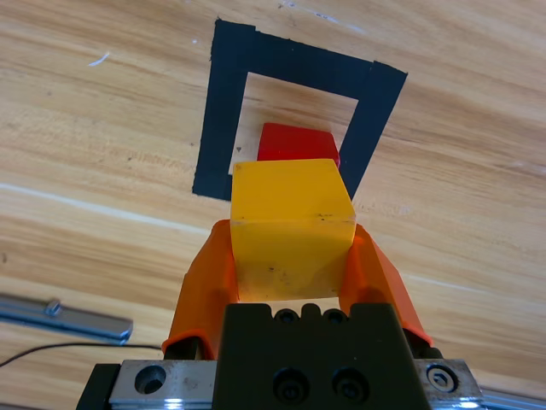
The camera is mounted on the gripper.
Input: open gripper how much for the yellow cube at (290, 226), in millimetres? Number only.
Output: 42
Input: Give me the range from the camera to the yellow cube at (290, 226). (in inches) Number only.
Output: 4.4
